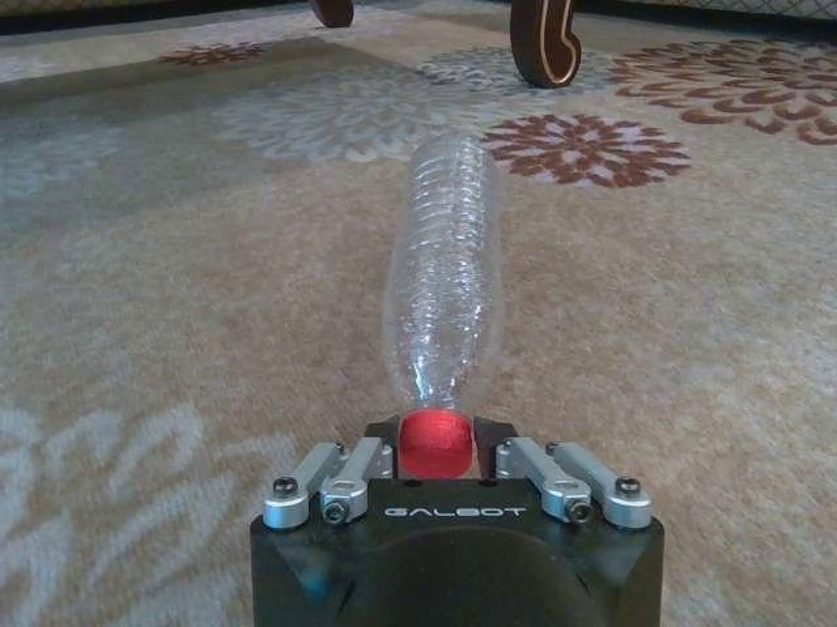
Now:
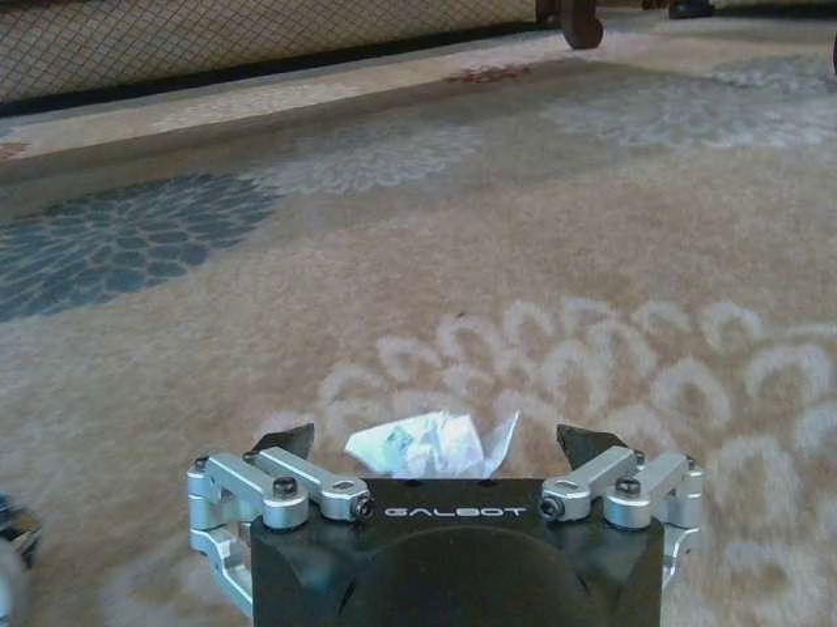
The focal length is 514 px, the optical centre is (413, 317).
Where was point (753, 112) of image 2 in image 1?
[424, 115]
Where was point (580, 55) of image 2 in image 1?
[323, 34]
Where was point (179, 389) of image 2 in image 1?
out of view
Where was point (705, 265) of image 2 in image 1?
[206, 344]
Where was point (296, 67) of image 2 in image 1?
[2, 29]
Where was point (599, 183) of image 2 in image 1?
[194, 214]
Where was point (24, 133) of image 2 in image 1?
out of view
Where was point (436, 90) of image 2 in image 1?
[136, 74]
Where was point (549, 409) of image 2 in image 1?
out of view
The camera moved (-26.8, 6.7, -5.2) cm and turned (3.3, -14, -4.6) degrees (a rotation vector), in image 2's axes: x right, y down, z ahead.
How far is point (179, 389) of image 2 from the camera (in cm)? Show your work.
In image 1: out of view, so can't triangulate
Depth ≈ 32.9 cm
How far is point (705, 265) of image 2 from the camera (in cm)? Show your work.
In image 1: (206, 344)
Lens distortion: small
Without the rotation = (206, 344) rotated by (-3.3, 14, 4.6) degrees = (338, 360)
Shift in x = 338 - 705 = -367 px
Pixels from centre = 338 - 413 = -75 px
Depth = (focal length × move right - pixels from centre × move ahead) / shift = (514 × (-26.8) - (-75) × (-5.2)) / (-367) = (-13775.2 - 390) / (-367) = -14165.2 / (-367) = 38.6 cm
